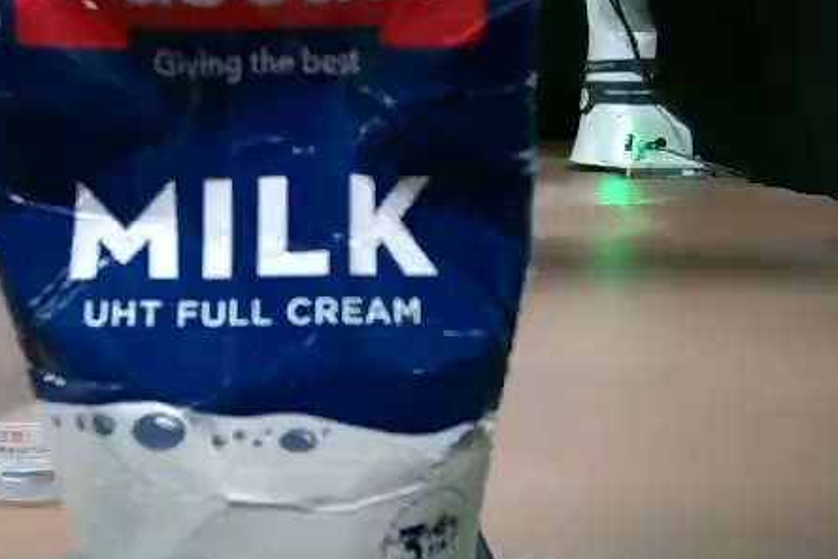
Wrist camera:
How much higher or lower than the tool line is the milk at column 253, row 248, as seen by the wrist camera? Report lengths in inches. Number only. Count up as positive.

+2.5

